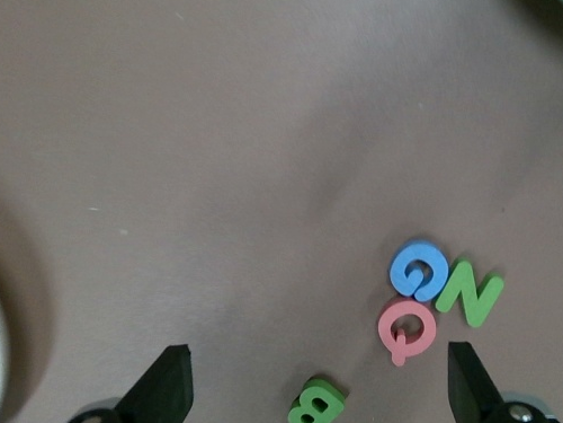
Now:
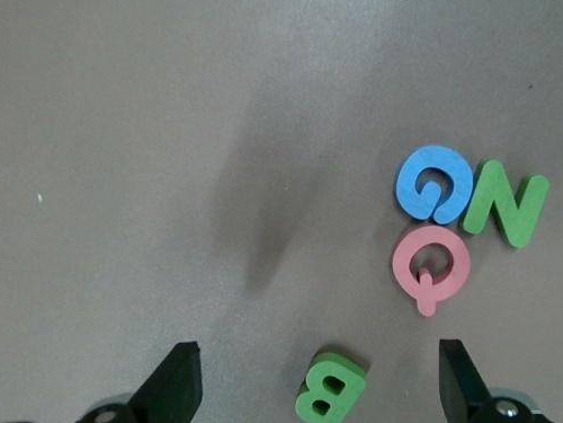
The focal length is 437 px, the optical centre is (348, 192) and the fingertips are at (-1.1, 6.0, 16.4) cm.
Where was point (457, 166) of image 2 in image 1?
[438, 262]
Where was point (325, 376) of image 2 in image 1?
[314, 397]
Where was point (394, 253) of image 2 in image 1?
[381, 316]
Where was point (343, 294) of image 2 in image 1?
[338, 338]
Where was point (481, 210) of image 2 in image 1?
[450, 296]
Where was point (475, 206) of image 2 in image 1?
[446, 293]
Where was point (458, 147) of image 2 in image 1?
[441, 248]
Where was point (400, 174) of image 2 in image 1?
[395, 260]
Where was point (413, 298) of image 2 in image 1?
[389, 351]
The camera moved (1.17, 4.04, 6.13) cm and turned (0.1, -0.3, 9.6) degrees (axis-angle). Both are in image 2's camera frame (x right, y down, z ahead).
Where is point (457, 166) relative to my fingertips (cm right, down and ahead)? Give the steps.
Match in image 1: (438, 262)
Lens distortion: small
Without the rotation = (438, 262) rotated by (-0.1, 0.3, -9.6) degrees = (451, 247)
Disparity in y = 247 - 166 = 81 px
Pixels from centre = 247 - 192 = 55 px
Depth = (focal length * move down - pixels from centre * move ahead) / disparity = (437 * 4.04 - 55 * 6.13) / 81 = (1765.48 - 337.15) / 81 = 1428.33 / 81 = 17.6 cm
Right of the camera = (x - centre x) * depth / focal length = (457 - 348) * 17.6 / 437 = 4.4 cm
Down from the camera = (y - centre y) * depth / focal length = (166 - 192) * 17.6 / 437 = -1.0 cm
From the fingertips = (right, down, depth) - fingertips = (4.4, -1.0, 17.6) - (-1.1, 6.0, 16.4) = (5.5, -7.0, 1.2) cm
Between the fingers? no
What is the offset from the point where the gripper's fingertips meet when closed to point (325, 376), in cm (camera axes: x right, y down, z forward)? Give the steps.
Match in image 1: (314, 397)
Lens distortion: small
Without the rotation = (314, 397) rotated by (-0.1, 0.3, -9.6) degrees = (351, 401)
Disparity in x = 351 - 325 = 26 px
Pixels from centre = 351 - 348 = 3 px
Depth = (focal length * move right - pixels from centre * move ahead) / disparity = (437 * 1.17 - 3 * 6.13) / 26 = (511.29 - 18.39) / 26 = 492.9 / 26 = 19.0 cm
Right of the camera = (x - centre x) * depth / focal length = (325 - 348) * 19.0 / 437 = -1.0 cm
Down from the camera = (y - centre y) * depth / focal length = (376 - 192) * 19.0 / 437 = 8.0 cm
From the fingertips = (right, down, depth) - fingertips = (-1.0, 8.0, 19.0) - (-1.1, 6.0, 16.4) = (0.1, 2.0, 2.6) cm
Between the fingers? no
